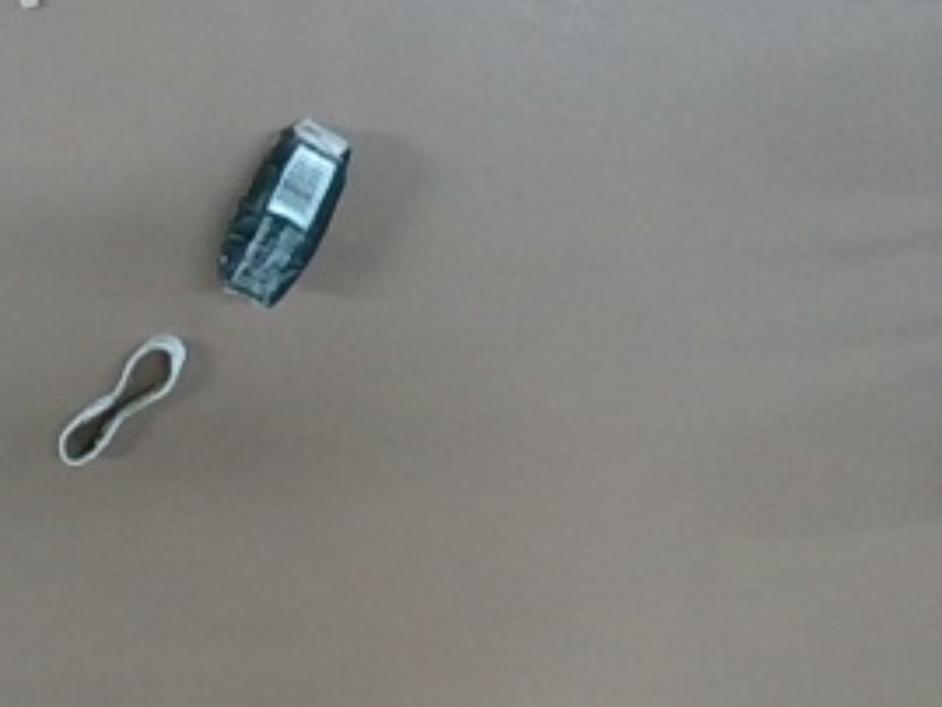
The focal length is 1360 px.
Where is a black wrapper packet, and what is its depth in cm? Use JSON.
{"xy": [288, 211], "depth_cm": 55.6}
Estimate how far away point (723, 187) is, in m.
0.612
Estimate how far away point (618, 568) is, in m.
0.651
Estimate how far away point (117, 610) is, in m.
0.657
